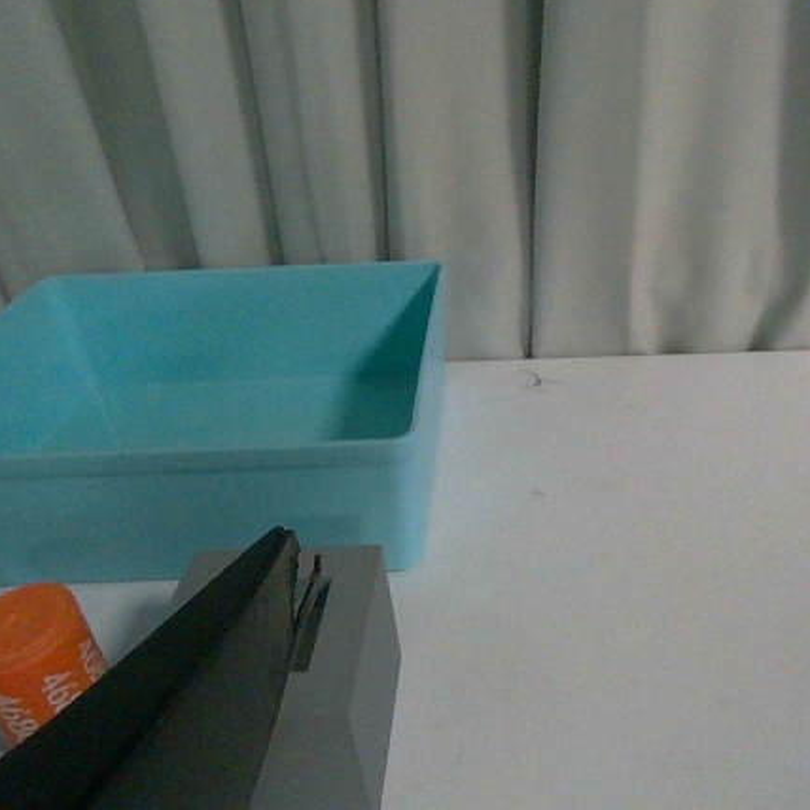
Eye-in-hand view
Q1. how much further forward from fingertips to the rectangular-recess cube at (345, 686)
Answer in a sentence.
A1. Ignoring sideways offset, the rectangular-recess cube at (345, 686) is ahead of the fingertips along the gripper's pointing direction by 11cm.

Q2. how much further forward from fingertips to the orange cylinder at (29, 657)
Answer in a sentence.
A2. Ignoring sideways offset, the orange cylinder at (29, 657) is ahead of the fingertips along the gripper's pointing direction by 13cm.

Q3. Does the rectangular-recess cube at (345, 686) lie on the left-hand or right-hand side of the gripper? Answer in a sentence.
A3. Measured against the claw, the rectangular-recess cube at (345, 686) lies left.

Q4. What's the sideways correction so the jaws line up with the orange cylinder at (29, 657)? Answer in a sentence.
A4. To be in line with the orange cylinder at (29, 657), the fingertips should slide 21cm to the left.

